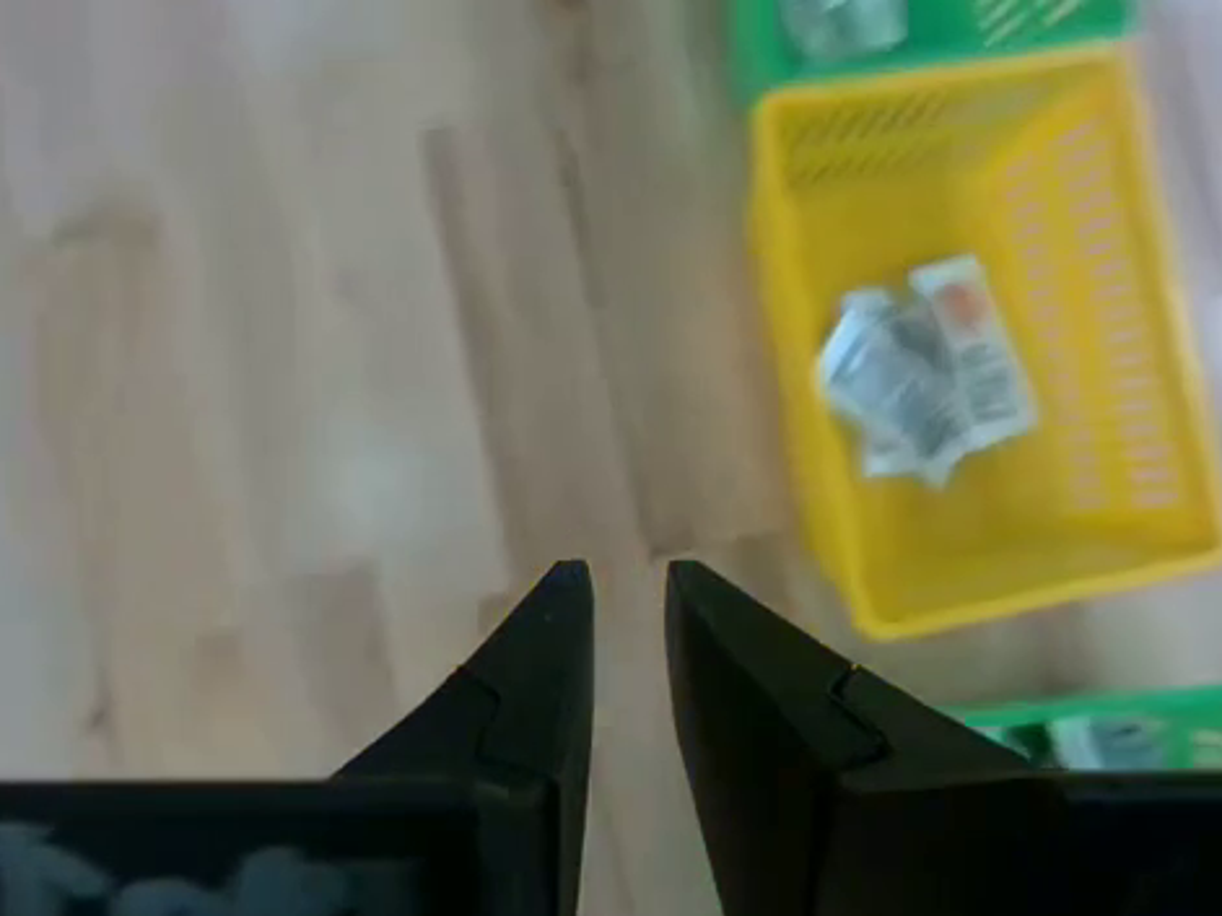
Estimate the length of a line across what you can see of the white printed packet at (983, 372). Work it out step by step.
Real size: about 6.3 cm
Opposite edges: (944, 262), (1008, 440)
Size in the image = sqrt((1008 - 944)^2 + (440 - 262)^2) = 189 px
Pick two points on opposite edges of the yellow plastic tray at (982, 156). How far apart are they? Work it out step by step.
Real size: about 14.8 cm
Opposite edges: (920, 72), (1036, 605)
Size in the image = sqrt((1036 - 920)^2 + (605 - 72)^2) = 545 px
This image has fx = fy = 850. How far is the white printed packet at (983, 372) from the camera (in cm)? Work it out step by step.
Distance from the camera = focal length * real size / size in the image = 850 * 6.3 / 189 = 28.3 cm
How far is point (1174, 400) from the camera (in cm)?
23.8
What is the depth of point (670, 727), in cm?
27.4
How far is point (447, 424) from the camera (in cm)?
27.3
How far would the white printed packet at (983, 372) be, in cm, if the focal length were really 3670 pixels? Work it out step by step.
Distance from the camera = focal length * real size / size in the image = 3670 * 6.3 / 189 = 122.3 cm
